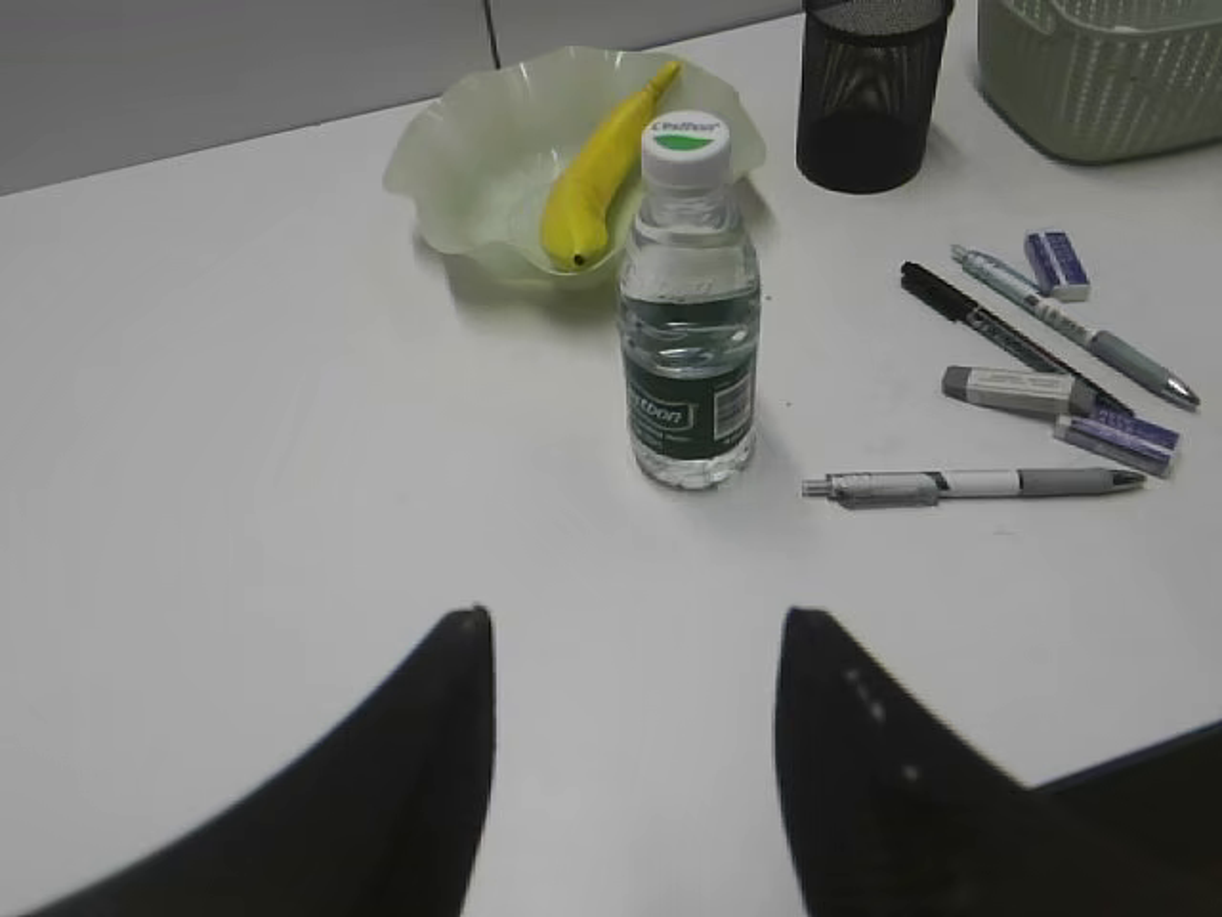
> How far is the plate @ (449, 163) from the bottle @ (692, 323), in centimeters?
27.8
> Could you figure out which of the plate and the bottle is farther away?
plate
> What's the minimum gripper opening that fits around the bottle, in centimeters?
5.4
